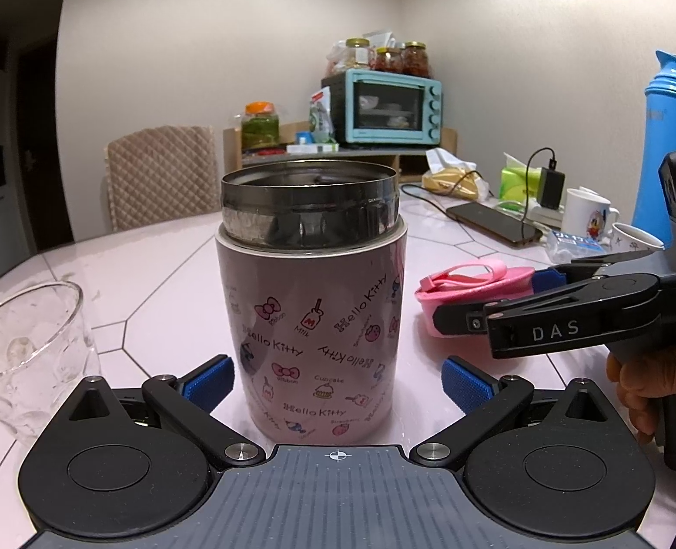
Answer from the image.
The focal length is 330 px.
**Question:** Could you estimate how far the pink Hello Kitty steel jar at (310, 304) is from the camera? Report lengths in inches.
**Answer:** 4.4 in, roughly.

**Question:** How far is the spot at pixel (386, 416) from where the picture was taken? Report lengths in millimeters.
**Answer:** The depth is 164 mm.

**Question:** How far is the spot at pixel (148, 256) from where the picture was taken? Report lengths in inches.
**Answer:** It's roughly 14.9 in from the lens.

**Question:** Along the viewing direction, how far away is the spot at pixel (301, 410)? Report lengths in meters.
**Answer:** Somewhere near 0.134 m.

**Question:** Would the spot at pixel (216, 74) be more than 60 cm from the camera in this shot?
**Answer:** yes

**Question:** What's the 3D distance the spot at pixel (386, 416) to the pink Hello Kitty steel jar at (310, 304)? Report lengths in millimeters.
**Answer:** Around 93 mm.

